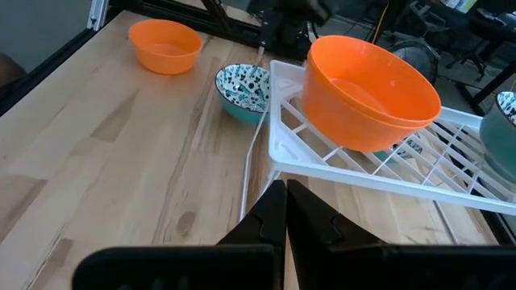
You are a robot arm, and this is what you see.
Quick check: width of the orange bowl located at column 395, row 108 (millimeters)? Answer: 98 mm.
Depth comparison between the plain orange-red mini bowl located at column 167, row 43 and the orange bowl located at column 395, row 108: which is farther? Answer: The plain orange-red mini bowl.
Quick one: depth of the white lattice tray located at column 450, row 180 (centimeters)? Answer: 24 cm.
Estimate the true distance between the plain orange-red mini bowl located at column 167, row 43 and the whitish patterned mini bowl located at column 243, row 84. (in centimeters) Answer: 19 cm.
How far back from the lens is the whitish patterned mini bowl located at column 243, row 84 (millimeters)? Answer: 455 mm.
